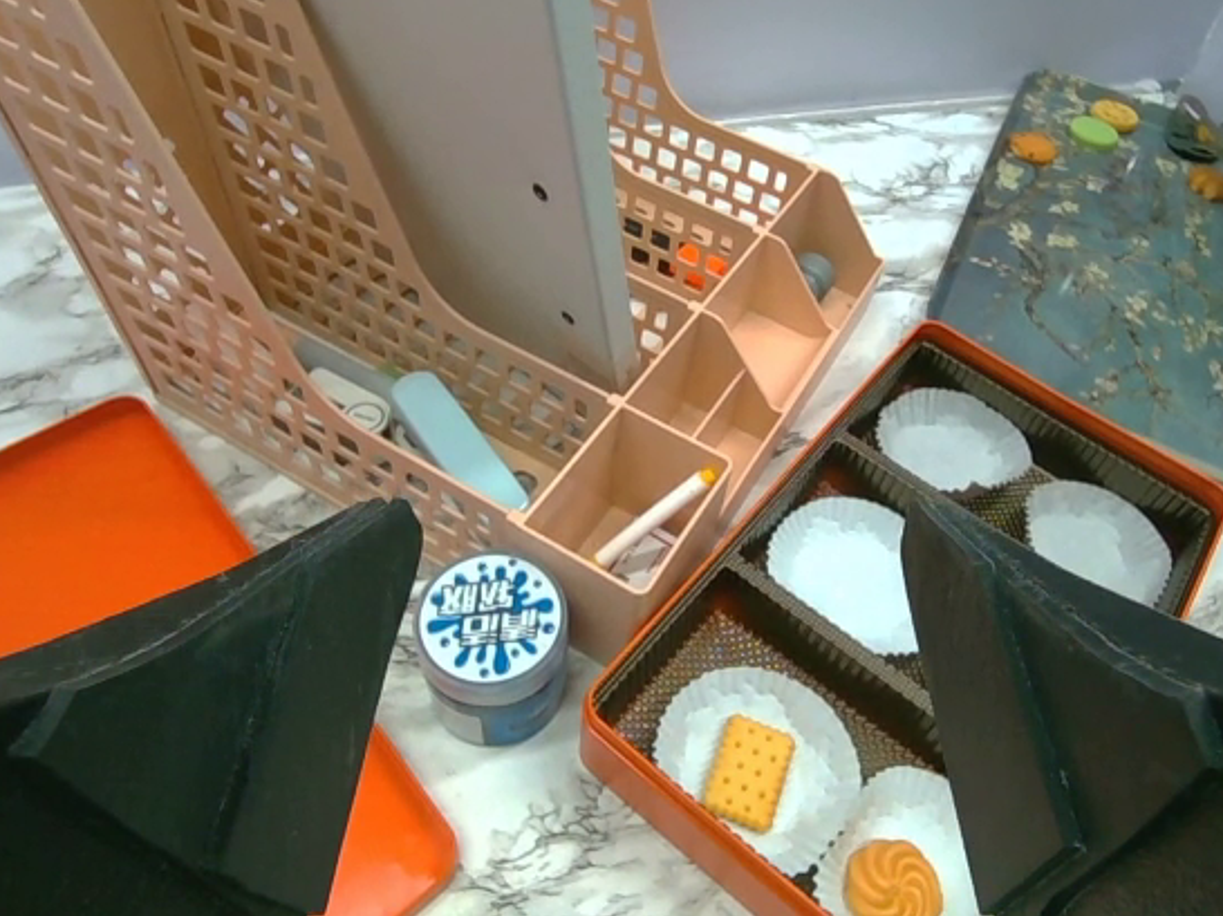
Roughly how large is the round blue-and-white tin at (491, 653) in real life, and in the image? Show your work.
Real size ≈ 8.6 cm
Opposite edges: (491, 554), (491, 744)
Apparent size = 744 - 554 = 190 px
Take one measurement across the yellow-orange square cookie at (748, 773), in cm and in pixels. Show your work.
Real size ≈ 3.2 cm
Opposite edges: (715, 762), (783, 785)
Apparent size = √((783 - 715)² + (785 - 762)²) = 72 px
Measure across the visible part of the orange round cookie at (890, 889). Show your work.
Real size ≈ 4.1 cm
Opposite edges: (845, 889), (939, 889)
Apparent size = 939 - 845 = 94 px
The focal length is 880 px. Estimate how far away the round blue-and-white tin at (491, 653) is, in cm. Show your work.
Distance from the camera = focal length × real size / apparent size = 880 × 8.6 / 190 = 39.8 cm
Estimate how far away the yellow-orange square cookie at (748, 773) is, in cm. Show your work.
Distance from the camera = focal length × real size / apparent size = 880 × 3.2 / 72 = 39.1 cm
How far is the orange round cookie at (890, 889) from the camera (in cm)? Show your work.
Distance from the camera = focal length × real size / apparent size = 880 × 4.1 / 94 = 38.4 cm
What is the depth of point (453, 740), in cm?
40.1
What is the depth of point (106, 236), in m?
0.387
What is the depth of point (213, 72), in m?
0.410
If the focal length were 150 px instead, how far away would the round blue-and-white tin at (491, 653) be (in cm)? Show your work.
Distance from the camera = focal length × real size / apparent size = 150 × 8.6 / 190 = 6.8 cm
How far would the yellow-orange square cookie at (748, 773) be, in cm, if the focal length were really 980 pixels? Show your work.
Distance from the camera = focal length × real size / apparent size = 980 × 3.2 / 72 = 43.6 cm
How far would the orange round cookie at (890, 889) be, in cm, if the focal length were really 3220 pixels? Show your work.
Distance from the camera = focal length × real size / apparent size = 3220 × 4.1 / 94 = 140.4 cm
